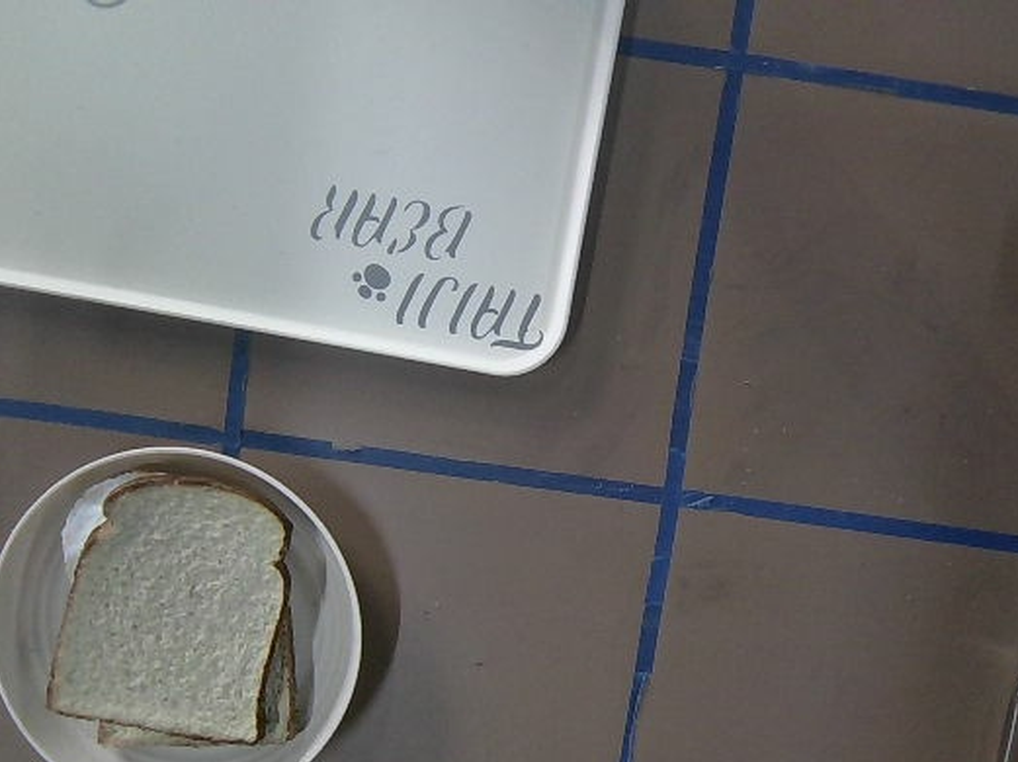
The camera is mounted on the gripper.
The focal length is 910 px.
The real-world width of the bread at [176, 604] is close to 10.2 centimetres.
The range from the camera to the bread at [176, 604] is 47.0 centimetres.
